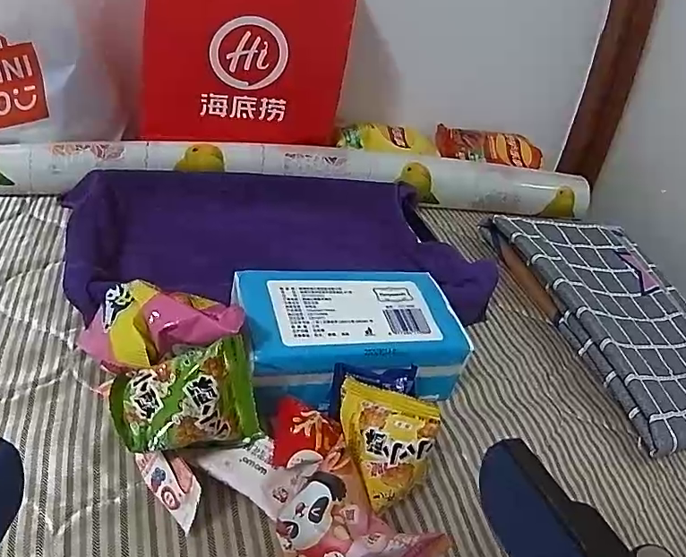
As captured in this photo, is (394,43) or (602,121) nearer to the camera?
(394,43)

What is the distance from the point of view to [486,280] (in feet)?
1.577

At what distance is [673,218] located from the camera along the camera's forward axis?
28.22 inches

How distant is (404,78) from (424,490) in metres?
0.584

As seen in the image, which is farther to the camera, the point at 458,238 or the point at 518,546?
the point at 458,238

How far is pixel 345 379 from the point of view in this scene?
0.325 m

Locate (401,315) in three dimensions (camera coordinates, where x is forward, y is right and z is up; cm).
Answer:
(38.0, 4.1, -2.6)

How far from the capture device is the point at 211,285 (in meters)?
0.452

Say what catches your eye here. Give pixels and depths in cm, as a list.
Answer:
- pink panda packet (352, 544): 23.5 cm
- purple cloth (261, 227): 54.7 cm
- fruit-print roll (244, 161): 56.5 cm
- green packet (183, 398): 26.2 cm
- blue box (352, 323): 36.3 cm
- yellow packet (389, 441): 28.6 cm

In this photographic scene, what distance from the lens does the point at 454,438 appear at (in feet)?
1.223

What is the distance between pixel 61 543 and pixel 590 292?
20.35 inches

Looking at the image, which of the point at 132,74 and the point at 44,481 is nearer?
the point at 44,481

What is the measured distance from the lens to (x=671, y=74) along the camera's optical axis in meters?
0.689

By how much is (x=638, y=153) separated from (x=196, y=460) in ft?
2.620

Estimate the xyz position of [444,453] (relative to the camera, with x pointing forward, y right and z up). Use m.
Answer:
(0.360, 0.072, -0.118)

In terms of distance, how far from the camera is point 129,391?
0.273m

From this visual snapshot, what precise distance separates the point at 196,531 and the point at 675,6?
35.27 inches

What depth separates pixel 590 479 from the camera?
36.7 centimetres
